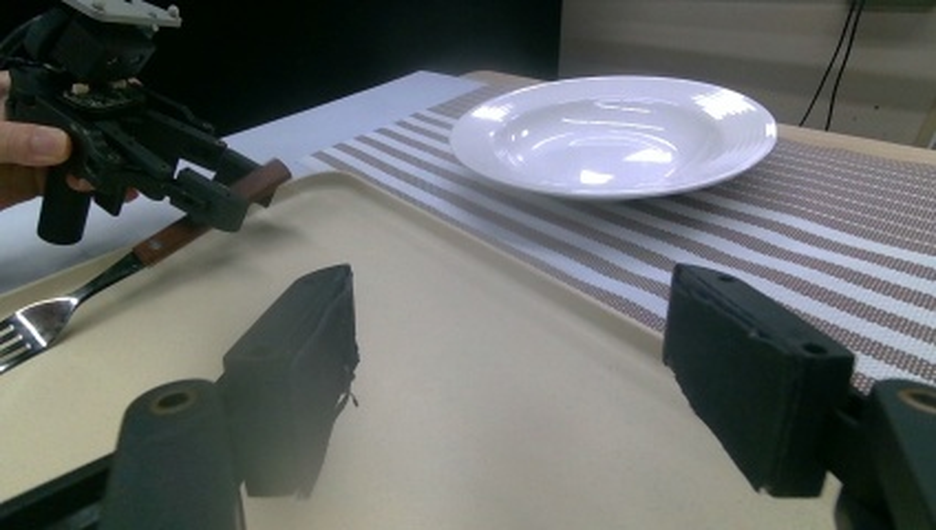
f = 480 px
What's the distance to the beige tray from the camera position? 19.3cm.
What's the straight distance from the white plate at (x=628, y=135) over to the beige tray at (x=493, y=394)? 26.1cm.
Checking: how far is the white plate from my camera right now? 37.1cm.
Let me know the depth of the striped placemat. 25.3cm.
